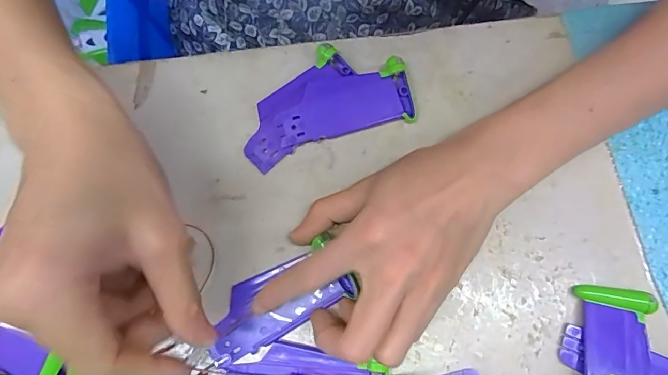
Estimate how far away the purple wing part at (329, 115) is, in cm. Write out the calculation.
Endpoints: (243, 151), (411, 92)
Physical size: about 11.6 cm
Size in the image = sqrt((411 - 243)^2 + (151 - 92)^2) = 178 px
Focal length: about 410 px
Depth = focal length * physical size / size in the image = 410 * 11.6 / 178 = 26.7 cm
